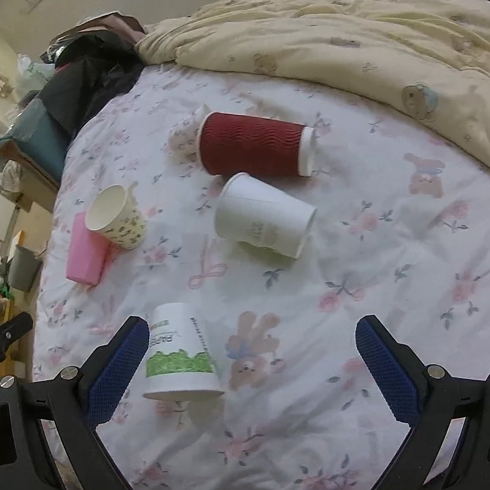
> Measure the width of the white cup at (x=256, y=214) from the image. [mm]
about 57 millimeters
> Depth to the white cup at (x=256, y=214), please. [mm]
about 226 millimeters
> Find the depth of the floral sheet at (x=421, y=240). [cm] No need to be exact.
about 21 centimeters
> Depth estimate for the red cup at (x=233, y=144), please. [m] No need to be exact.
about 0.28 meters
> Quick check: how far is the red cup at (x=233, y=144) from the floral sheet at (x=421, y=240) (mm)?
about 225 millimeters
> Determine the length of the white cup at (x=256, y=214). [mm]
about 84 millimeters
